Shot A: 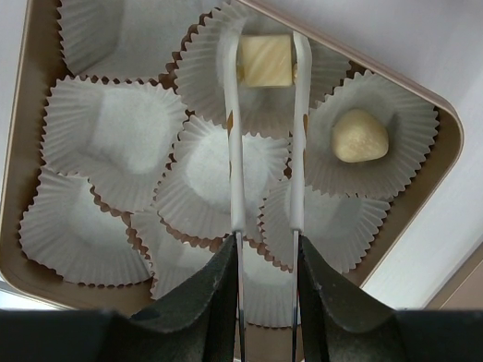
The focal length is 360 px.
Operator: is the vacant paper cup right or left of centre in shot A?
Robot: left
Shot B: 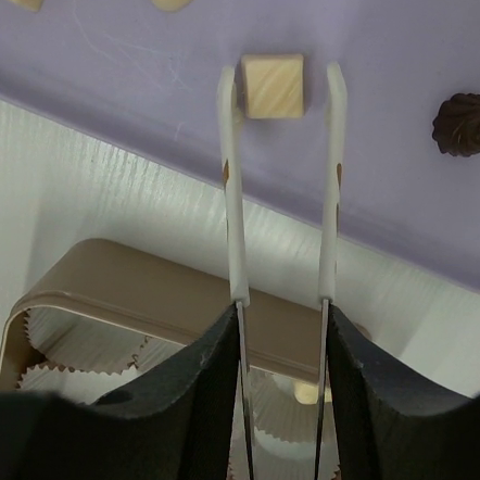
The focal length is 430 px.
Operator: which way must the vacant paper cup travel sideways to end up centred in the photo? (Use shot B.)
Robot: right
